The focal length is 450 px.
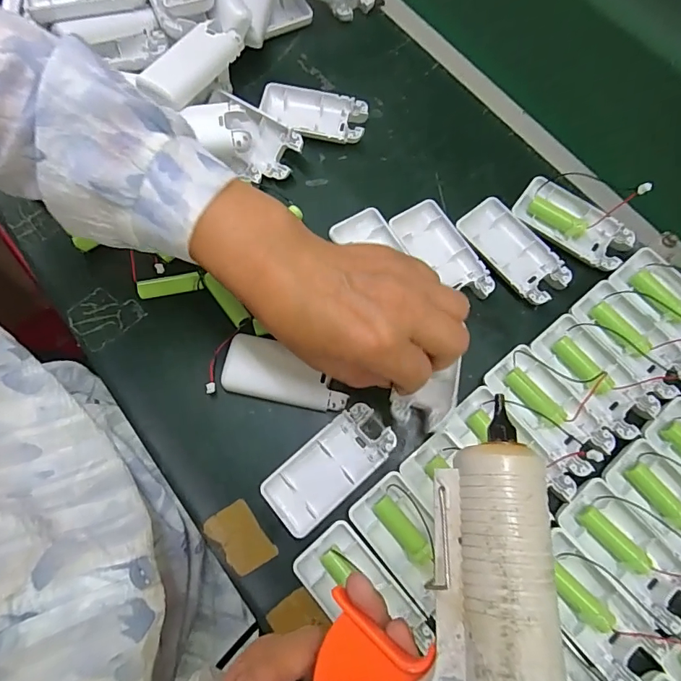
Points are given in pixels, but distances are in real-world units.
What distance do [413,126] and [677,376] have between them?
0.300 meters

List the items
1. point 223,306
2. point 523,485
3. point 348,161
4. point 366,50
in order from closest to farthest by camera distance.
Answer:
point 523,485, point 223,306, point 348,161, point 366,50

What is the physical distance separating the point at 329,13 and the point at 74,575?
20.25 inches

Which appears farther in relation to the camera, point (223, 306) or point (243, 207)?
point (223, 306)

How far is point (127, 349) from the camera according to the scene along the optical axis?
35.1cm

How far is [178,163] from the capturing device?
0.241 meters

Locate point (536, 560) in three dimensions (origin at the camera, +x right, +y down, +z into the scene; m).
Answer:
(0.078, 0.087, 0.179)

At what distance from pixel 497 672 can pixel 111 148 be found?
29.3 cm

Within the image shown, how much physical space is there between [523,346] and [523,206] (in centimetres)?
12.7

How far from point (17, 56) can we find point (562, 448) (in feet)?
1.309

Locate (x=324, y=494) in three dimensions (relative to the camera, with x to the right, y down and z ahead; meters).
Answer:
(-0.011, 0.111, 0.326)

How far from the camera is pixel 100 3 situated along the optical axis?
15.20 inches

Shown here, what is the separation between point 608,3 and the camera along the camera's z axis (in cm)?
50.0

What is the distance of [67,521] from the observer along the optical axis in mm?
220

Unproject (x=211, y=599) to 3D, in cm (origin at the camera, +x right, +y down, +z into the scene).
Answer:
(-10.2, 20.5, 35.7)

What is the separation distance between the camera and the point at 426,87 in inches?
16.94

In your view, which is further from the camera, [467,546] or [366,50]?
[366,50]

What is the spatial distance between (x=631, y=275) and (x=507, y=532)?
10.87 inches

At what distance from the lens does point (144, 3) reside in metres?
0.400

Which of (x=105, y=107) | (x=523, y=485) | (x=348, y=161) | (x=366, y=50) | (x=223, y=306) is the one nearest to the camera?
(x=523, y=485)

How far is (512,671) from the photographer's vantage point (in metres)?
0.165

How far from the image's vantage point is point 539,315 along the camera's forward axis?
35.8 cm
